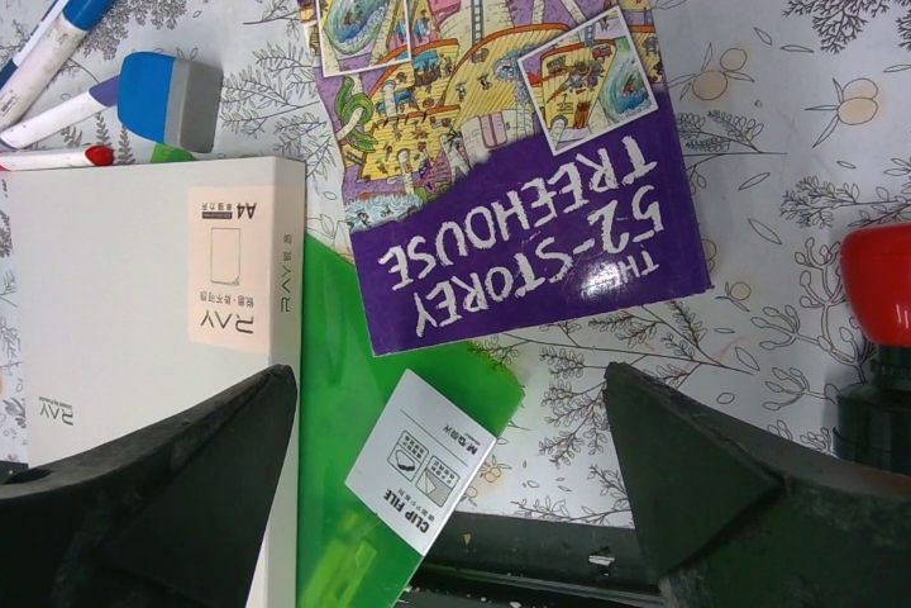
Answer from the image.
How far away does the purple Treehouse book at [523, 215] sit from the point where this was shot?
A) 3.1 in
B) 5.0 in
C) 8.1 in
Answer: C
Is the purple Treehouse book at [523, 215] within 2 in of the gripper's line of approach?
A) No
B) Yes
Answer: B
